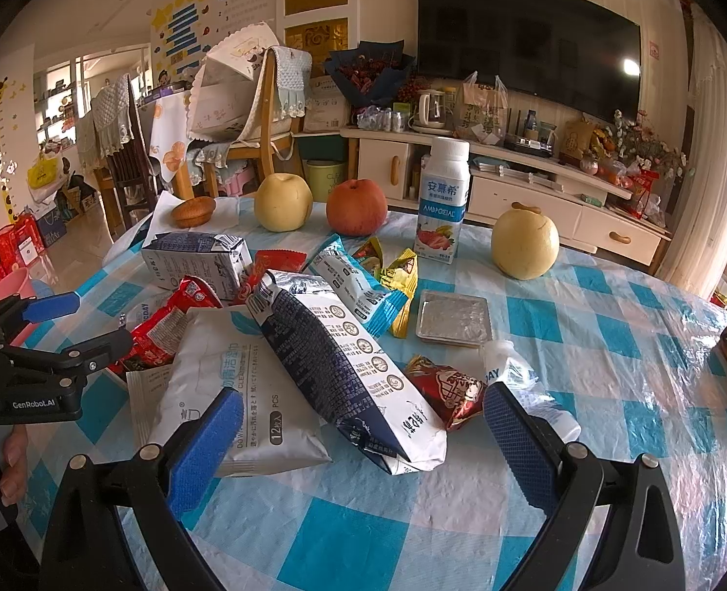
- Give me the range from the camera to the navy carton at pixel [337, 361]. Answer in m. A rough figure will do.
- 0.14 m.
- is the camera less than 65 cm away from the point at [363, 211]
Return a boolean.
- True
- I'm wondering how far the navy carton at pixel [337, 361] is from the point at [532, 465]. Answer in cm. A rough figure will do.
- 10 cm.
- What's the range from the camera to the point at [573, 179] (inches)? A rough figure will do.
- 41 in.
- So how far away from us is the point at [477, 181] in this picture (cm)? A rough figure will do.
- 119 cm.
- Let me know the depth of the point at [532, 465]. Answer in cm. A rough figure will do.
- 7 cm.
